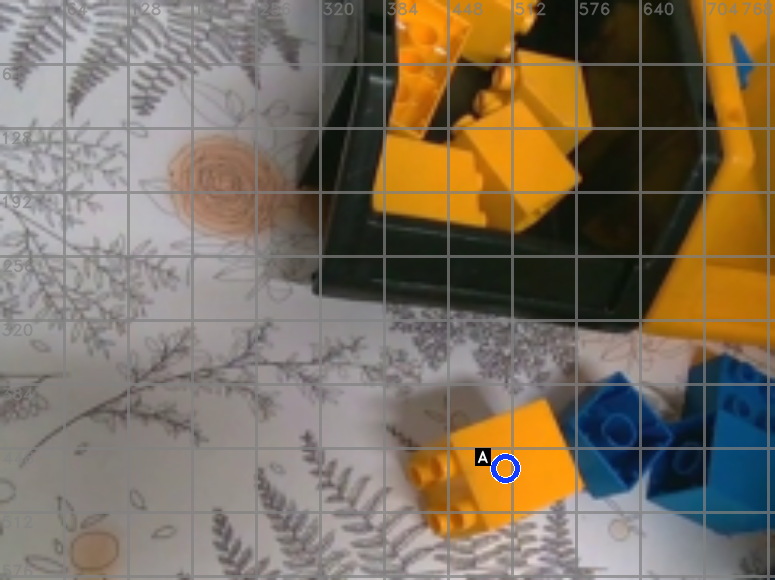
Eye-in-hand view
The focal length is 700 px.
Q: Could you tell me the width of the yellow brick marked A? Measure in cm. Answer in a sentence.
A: Width-wise, the yellow brick marked A comes in at 3.2 centimetres.
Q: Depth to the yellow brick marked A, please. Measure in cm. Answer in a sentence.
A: The yellow brick marked A has a depth from the camera of 21.5 centimetres.
